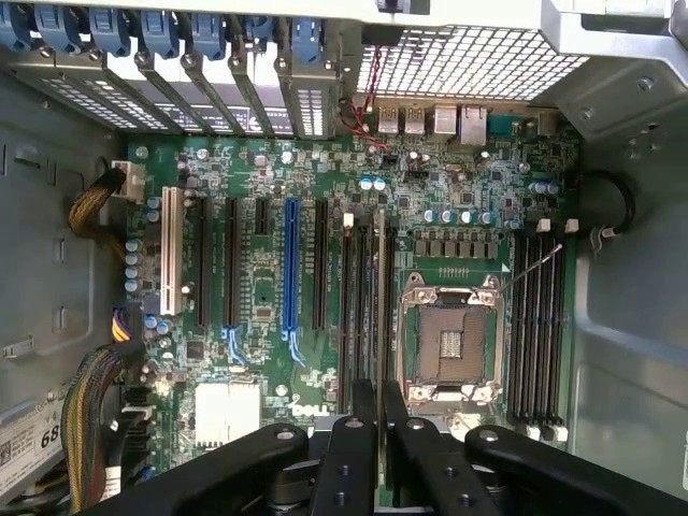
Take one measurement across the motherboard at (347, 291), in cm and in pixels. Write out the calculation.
Physical size ≈ 31.8 cm
Opposite edges: (127, 304), (572, 279)
Size in pixels = √((572 − 127)² + (304 − 279)²) = 446 px
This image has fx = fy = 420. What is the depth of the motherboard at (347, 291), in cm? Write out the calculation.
Depth = focal length × physical size ÷ size in pixels = 420 × 31.8 ÷ 446 = 29.9 cm
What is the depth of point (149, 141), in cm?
29.2
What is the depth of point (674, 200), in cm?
22.5
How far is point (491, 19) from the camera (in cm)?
15.0
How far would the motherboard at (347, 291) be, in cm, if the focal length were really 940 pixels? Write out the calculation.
Depth = focal length × physical size ÷ size in pixels = 940 × 31.8 ÷ 446 = 67.0 cm
